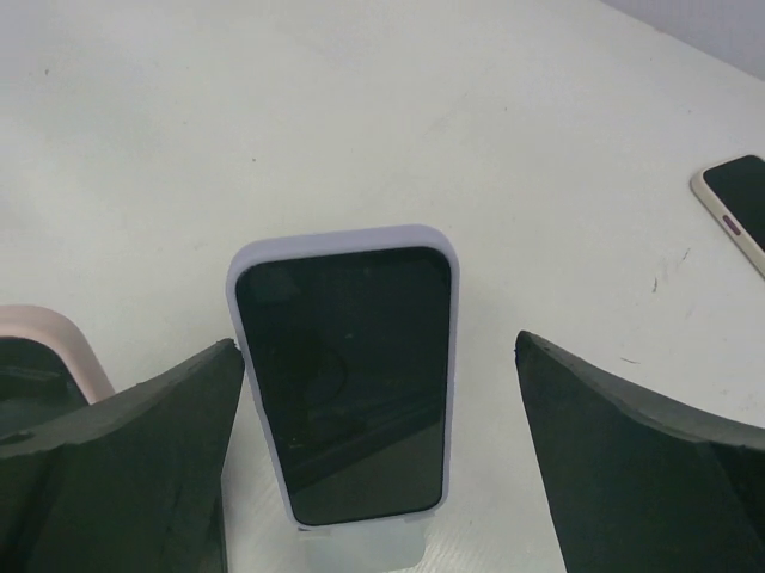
Operator: How far ahead along the tool axis is the phone at <343, 316> from the TCP?
Robot: about 10 mm
Operator: Must the end effector translate rightward to align with the phone at <343, 316>? Return a boolean.
Robot: false
Operator: How far left or right should I steer the arm to line up with the white stand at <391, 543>?
Robot: right: 6 mm
